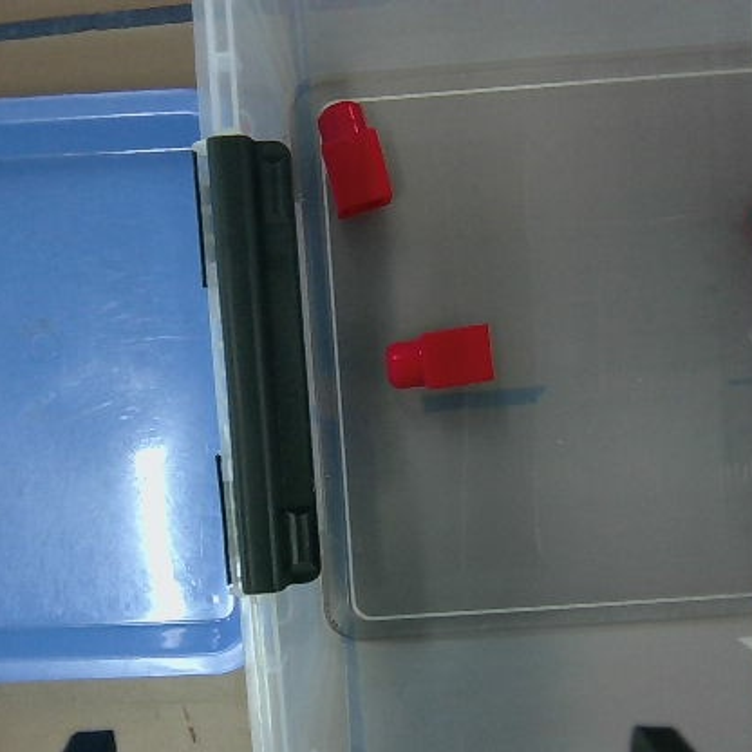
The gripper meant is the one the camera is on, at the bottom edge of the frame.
Question: need to line up on the lid @ [6, 347], how much each way
[mm] No need to be exact. Count right and up as positive.
Answer: -199, 75

Question: Quick one: fingertip distance to the red block @ [351, 145] in mm? No need to be exact.
Answer: 365

Question: Going 880 millimeters along the direction the fingers point: short of the lid @ [6, 347] still? (Y/N)
Answer: N

